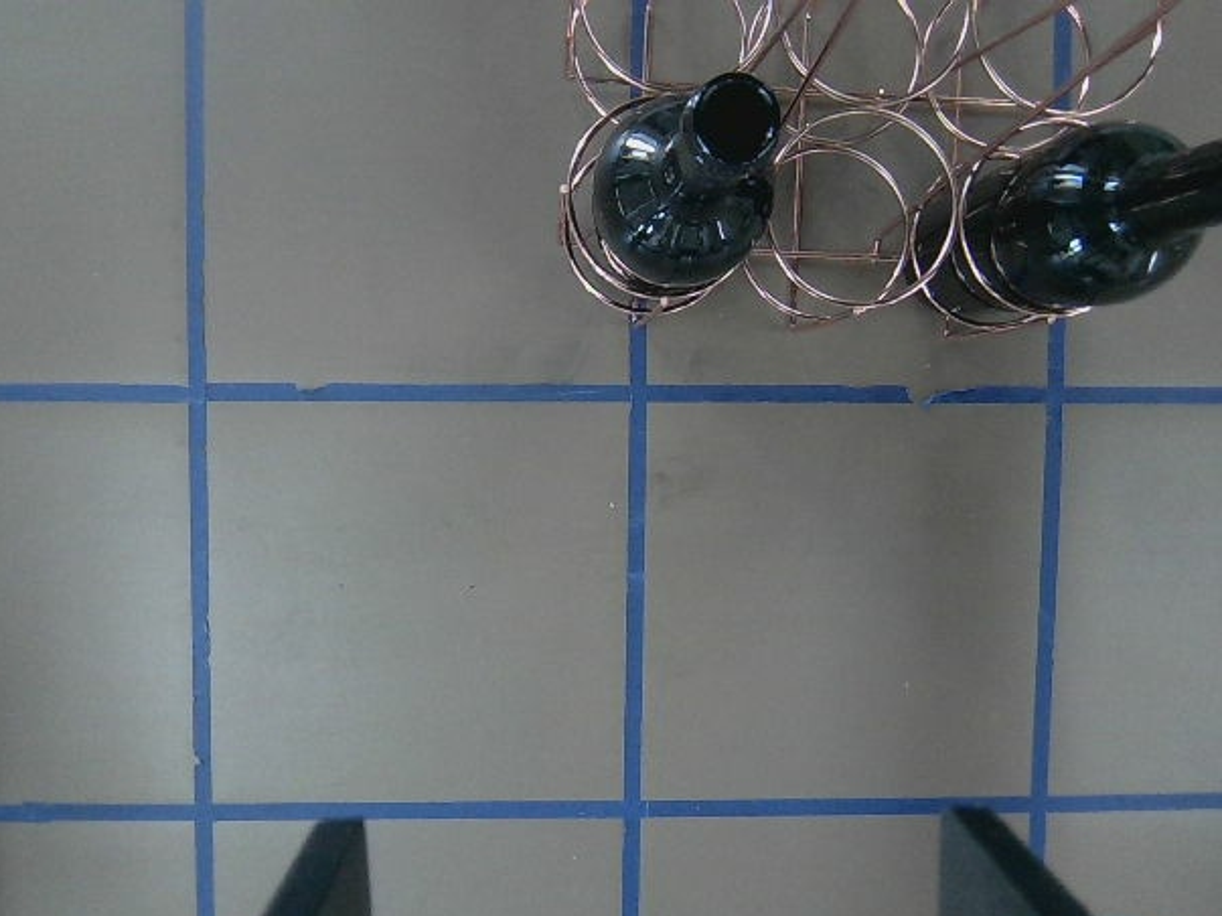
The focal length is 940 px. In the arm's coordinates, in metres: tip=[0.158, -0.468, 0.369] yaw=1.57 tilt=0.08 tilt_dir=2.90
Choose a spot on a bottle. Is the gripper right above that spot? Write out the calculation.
Bottle: pixel (698, 203)
Spot straight below the gripper: (589, 582)
Gap right in the image ≈ 0.037 m
Gap up in the image ≈ 0.157 m
Image right, in the arm's axes = (cos(yaw), sin(yaw)) = (cos(1.57), sin(1.57)) = (0.001, 1.000)
Image up, in the arm's axes = (-sin(yaw), cos(yaw)) = (-1.000, 0.001)
Move = gap right · image right + gap up · image up = 0.037 · (0.001, 1.000) + 0.157 · (-1.000, 0.001) = (-0.157, 0.037) m
Goal = tip + move = (0.158, -0.468) + (-0.157, 0.037) = (0.001, -0.431) m
Length of the move = √((-0.157)² + 0.037²) = 0.161 m
Lined up (within 0.02 m)? 0.161 ≥ 0.02, so no
